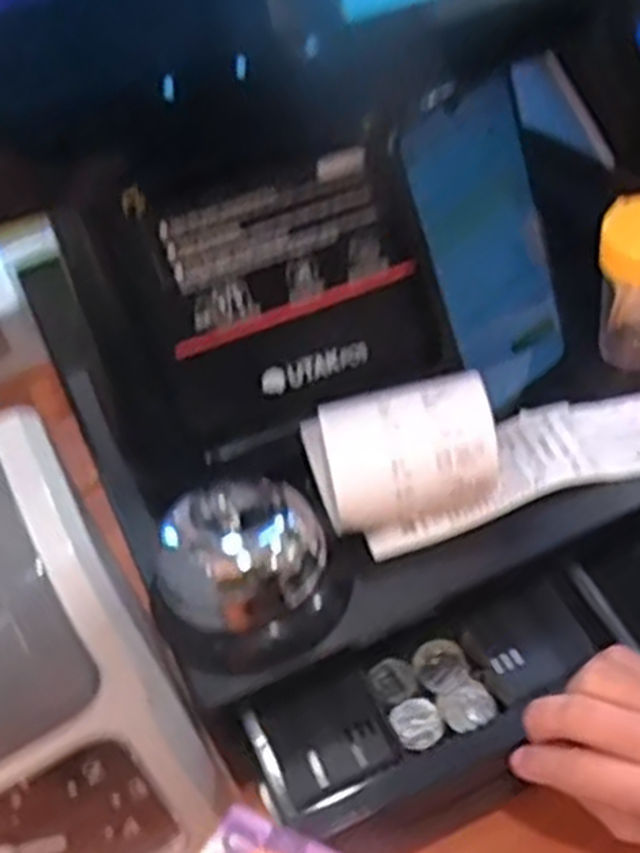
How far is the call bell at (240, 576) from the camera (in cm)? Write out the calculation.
Edge pixels: (153, 580), (353, 578)
Actual span ≈ 9.6 cm
Span in pixels = √((353 - 153)² + (580 - 578)²) = 200 px
Focal length ≈ 1010 px
Distance = focal length × actual span / span in pixels = 1010 × 9.6 / 200 = 48.5 cm
